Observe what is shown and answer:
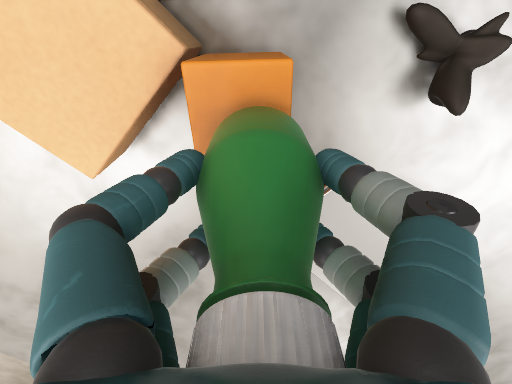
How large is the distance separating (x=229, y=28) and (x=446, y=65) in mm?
161

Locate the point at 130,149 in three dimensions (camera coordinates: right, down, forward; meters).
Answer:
(-0.117, -0.040, 0.238)

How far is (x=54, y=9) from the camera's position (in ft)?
0.45

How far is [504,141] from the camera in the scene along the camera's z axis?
0.23 m

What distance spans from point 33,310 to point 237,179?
0.45 meters

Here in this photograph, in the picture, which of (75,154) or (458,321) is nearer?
(458,321)

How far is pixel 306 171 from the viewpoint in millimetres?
97

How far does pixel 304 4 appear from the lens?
181 millimetres

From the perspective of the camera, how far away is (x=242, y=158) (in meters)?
0.09

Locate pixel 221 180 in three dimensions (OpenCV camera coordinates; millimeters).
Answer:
(-12, -4, 91)

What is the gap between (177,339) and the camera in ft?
1.32

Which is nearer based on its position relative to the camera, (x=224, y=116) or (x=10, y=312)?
(x=224, y=116)

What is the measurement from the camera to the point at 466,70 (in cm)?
17.9

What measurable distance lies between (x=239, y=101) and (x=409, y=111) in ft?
0.53

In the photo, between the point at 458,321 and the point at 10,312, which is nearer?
the point at 458,321

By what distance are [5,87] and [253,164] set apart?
0.18m

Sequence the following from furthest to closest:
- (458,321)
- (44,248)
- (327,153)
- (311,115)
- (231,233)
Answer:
1. (44,248)
2. (311,115)
3. (327,153)
4. (231,233)
5. (458,321)

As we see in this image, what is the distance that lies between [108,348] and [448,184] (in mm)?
309

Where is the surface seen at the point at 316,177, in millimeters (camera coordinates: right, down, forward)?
(24, -6, 102)

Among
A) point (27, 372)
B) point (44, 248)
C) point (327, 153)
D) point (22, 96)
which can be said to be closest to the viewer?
point (327, 153)

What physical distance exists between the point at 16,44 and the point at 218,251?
17.6 cm

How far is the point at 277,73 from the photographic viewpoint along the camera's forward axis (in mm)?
136

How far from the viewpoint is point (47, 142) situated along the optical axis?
0.577 ft
